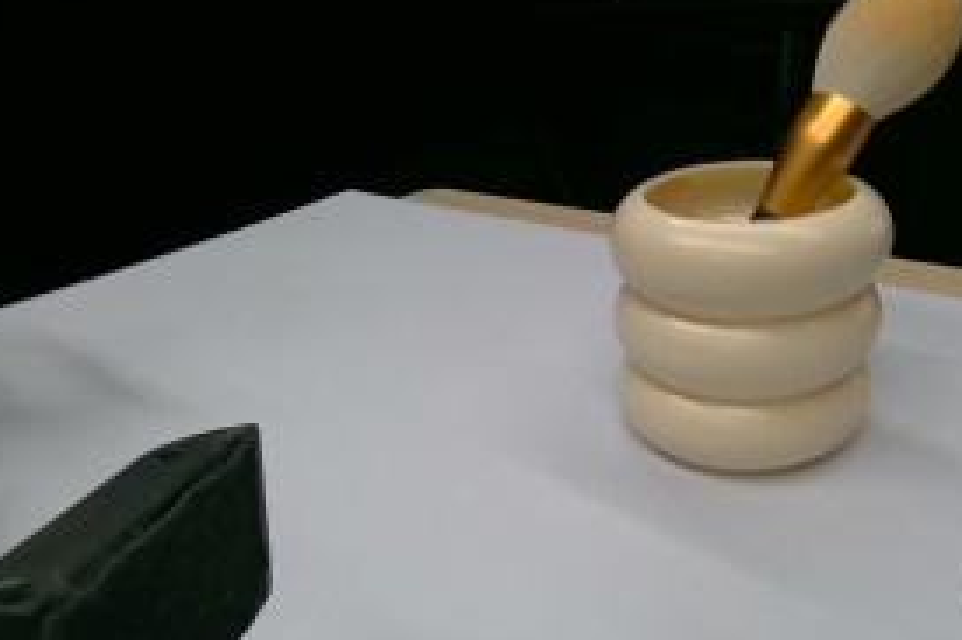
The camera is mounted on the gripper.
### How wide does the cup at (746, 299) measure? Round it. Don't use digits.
nine centimetres

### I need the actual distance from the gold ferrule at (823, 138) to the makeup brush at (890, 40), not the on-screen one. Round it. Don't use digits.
four centimetres

